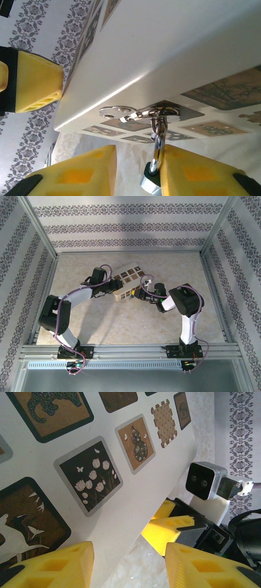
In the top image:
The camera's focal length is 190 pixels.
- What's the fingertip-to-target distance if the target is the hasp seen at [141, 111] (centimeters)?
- approx 2.5 cm
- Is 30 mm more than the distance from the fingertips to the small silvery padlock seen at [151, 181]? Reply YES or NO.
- YES
